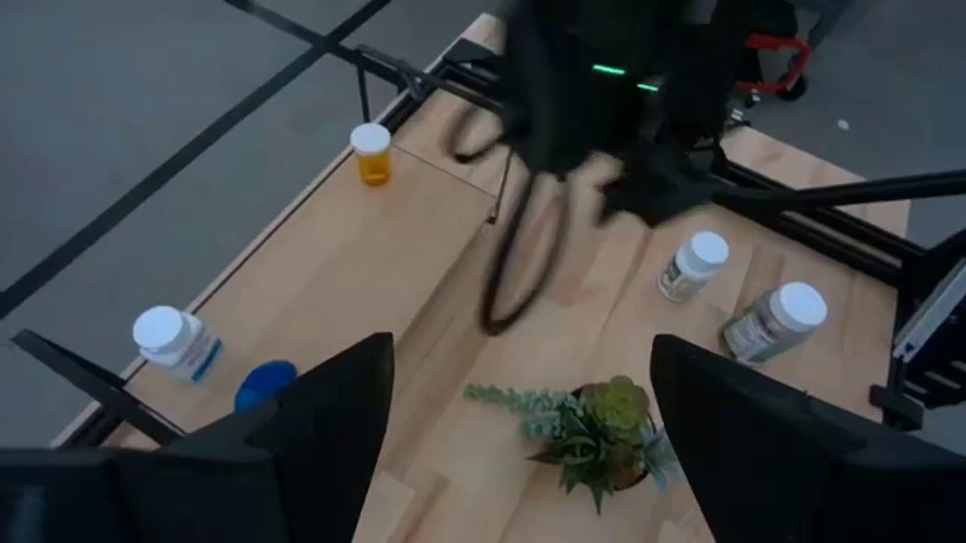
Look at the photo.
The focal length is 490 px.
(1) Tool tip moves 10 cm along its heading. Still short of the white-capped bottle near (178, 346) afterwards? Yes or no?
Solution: yes
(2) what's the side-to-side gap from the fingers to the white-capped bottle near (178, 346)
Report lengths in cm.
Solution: left: 27.6 cm
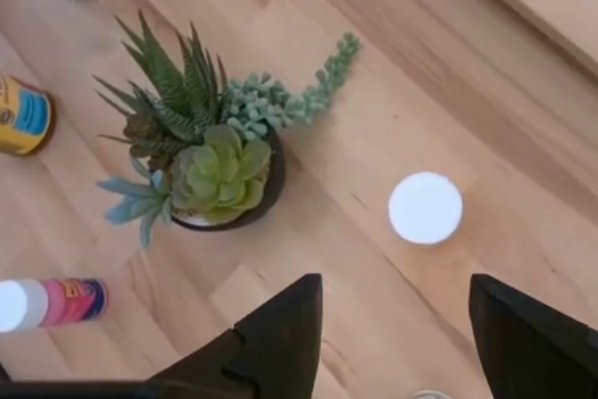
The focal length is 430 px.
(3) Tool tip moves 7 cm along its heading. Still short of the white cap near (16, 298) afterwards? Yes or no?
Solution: yes
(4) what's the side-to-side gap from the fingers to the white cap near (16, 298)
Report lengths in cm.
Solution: left: 26.3 cm
